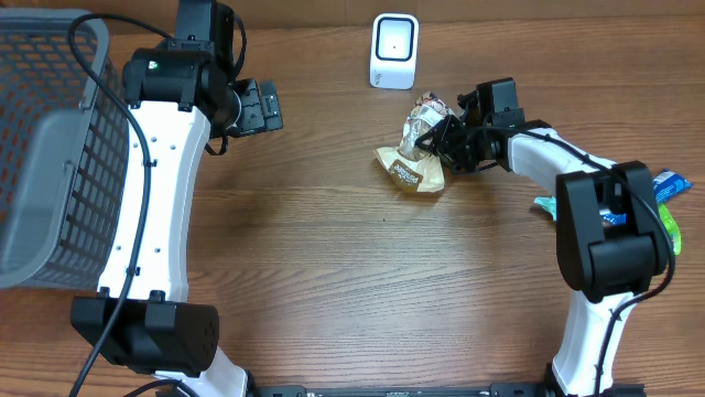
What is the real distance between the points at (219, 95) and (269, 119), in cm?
16.5
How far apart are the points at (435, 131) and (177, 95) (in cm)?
55.7
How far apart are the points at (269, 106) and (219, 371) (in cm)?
33.9
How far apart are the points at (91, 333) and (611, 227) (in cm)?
51.5
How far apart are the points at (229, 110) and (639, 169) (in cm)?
45.1
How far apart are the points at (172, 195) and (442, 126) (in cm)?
56.5
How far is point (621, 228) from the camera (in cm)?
53.1
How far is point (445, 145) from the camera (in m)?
0.860
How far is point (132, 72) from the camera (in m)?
0.466
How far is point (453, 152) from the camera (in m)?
0.873
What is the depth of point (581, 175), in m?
0.527
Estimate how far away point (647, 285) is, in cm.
53.5
